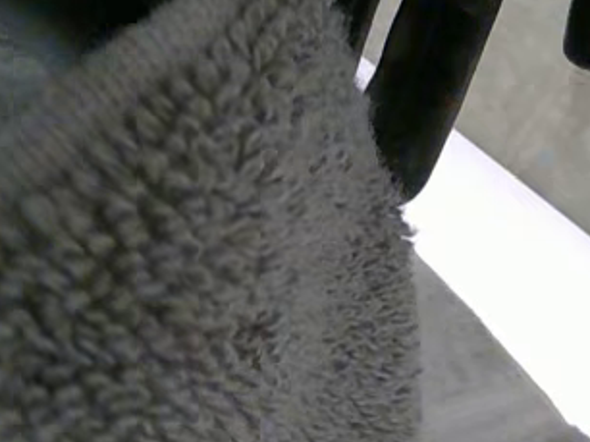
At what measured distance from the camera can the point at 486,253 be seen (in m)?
0.55

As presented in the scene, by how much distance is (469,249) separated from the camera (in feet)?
1.79

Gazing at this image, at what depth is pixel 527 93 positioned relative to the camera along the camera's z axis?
723mm

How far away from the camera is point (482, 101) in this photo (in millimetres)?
754

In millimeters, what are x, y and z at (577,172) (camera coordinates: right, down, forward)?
(264, -46, 692)

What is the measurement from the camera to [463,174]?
674 mm

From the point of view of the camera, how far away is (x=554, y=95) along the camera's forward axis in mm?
705

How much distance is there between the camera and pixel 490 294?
19.59 inches

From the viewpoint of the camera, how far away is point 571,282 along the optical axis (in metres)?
0.57

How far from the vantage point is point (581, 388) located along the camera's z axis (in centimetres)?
44.6
